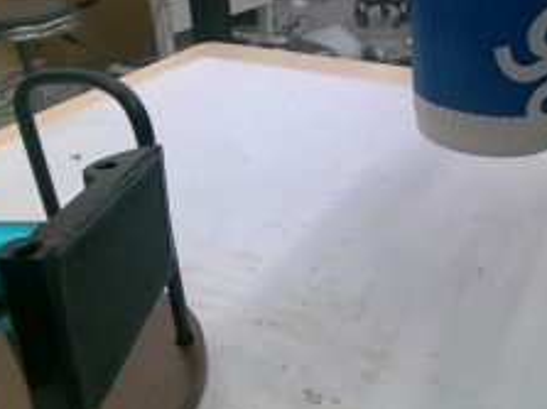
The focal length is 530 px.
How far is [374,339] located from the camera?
25.7 centimetres

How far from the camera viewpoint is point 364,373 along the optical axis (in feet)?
0.789

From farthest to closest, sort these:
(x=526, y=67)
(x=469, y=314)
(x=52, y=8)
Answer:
(x=52, y=8) → (x=469, y=314) → (x=526, y=67)

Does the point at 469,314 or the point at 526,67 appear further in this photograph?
the point at 469,314

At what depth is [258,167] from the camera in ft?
1.332

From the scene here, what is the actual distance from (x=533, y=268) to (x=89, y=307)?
275 millimetres

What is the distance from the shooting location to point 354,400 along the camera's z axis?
0.230 m

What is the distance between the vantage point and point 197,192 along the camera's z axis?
38.2 cm

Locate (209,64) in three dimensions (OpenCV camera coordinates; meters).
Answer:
(-0.073, -0.162, 0.619)

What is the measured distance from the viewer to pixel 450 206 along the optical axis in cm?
34.6

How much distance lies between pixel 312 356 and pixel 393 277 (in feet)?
0.228

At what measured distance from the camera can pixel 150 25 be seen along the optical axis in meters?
2.587

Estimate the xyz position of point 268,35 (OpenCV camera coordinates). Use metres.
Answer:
(-0.022, -0.887, 2.756)

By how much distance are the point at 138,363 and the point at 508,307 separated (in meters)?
0.181

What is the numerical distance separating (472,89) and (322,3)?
137.06 inches

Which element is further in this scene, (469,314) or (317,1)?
(317,1)

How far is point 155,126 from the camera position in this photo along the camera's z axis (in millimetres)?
482

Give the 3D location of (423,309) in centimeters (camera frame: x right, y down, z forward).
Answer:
(7.7, 5.4, 27.0)

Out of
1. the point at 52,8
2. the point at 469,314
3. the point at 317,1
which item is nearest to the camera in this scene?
the point at 469,314

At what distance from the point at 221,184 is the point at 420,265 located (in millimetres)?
157

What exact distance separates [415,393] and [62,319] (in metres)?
0.194

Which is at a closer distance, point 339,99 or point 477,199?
point 477,199

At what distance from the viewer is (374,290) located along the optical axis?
0.285 m
